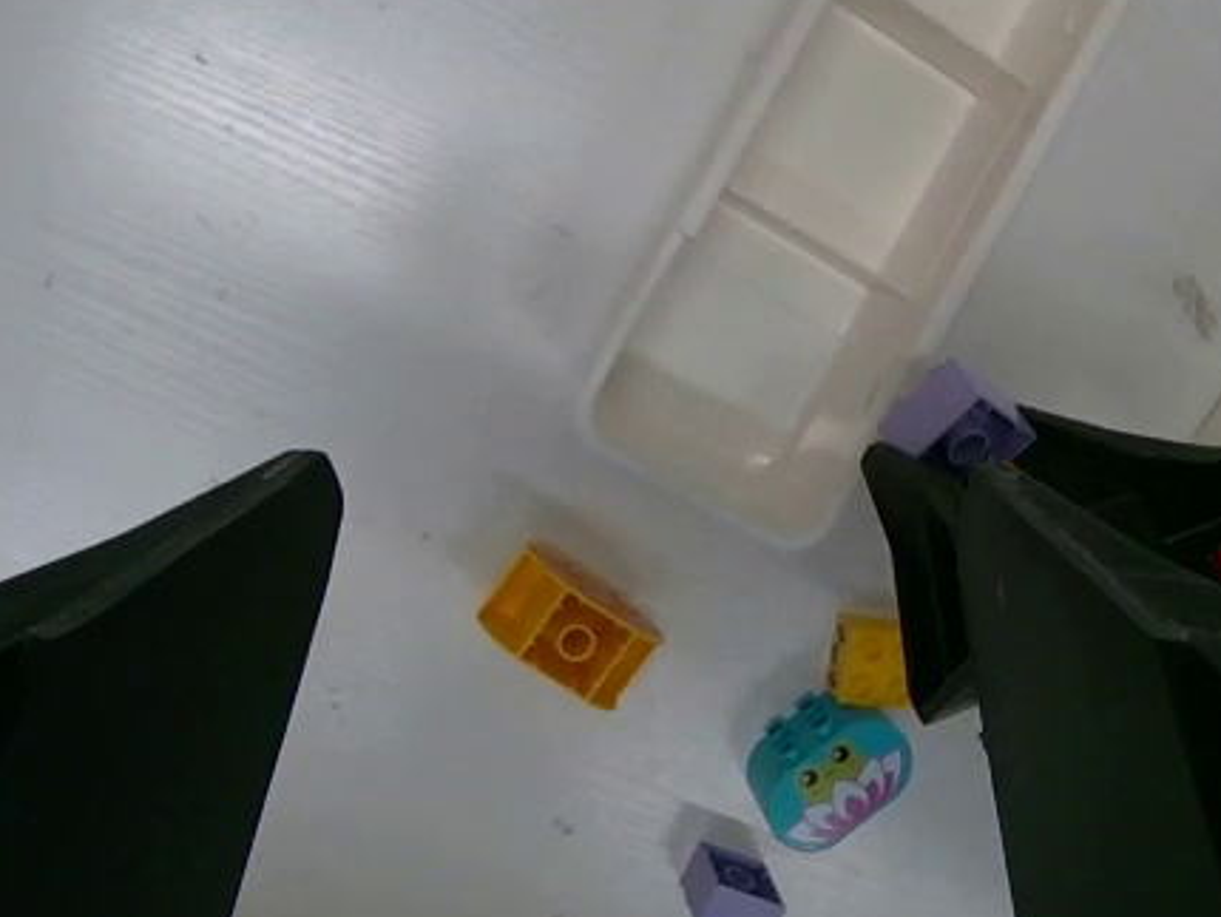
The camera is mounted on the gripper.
which is smaller irl, the teal rounded lego at (827, 765) or the small purple brick at (734, 898) The small purple brick
As seen in the frame, should the three-compartment tray at (884, 140) be carried up or down to reach the teal rounded lego at (827, 765)? Down
On the screen, to get to the three-compartment tray at (884, 140), which vertical direction does the small purple brick at (734, 898) need to take? Up
